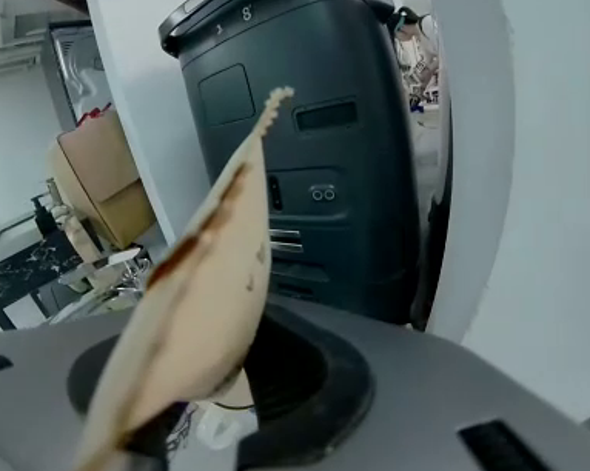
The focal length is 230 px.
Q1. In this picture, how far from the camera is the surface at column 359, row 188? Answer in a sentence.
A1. Measured from the camera, the surface at column 359, row 188 is 18.9 inches away.

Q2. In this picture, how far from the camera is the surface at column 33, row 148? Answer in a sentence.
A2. Measured from the camera, the surface at column 33, row 148 is 56.6 inches away.

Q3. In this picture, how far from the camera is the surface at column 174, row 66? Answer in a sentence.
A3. Measured from the camera, the surface at column 174, row 66 is 23.8 inches away.

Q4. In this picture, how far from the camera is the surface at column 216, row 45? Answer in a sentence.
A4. Measured from the camera, the surface at column 216, row 45 is 14.9 inches away.

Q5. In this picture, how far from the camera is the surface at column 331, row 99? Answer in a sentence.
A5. Measured from the camera, the surface at column 331, row 99 is 15.4 inches away.

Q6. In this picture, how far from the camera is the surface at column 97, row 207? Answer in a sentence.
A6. Measured from the camera, the surface at column 97, row 207 is 23.3 inches away.

